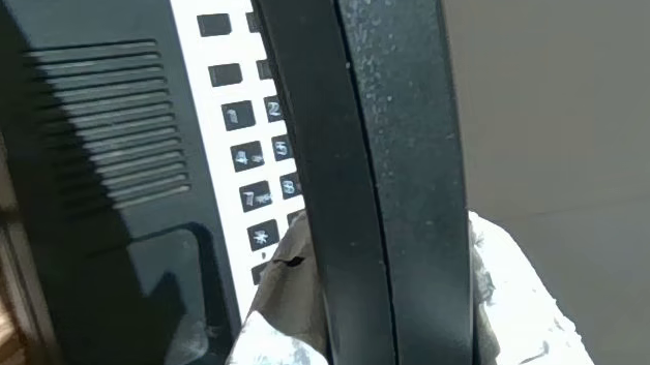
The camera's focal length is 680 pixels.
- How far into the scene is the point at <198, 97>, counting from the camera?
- Roughly 25.6 cm
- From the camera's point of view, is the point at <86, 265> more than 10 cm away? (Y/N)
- Y
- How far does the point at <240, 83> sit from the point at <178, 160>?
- Roughly 4.3 cm
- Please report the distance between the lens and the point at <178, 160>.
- Roughly 24.8 cm
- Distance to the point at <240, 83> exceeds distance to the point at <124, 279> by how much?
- Roughly 3.8 cm
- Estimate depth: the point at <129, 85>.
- Roughly 23.8 cm
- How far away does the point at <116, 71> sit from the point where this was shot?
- Roughly 23.5 cm
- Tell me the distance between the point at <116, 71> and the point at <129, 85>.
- Roughly 0.6 cm
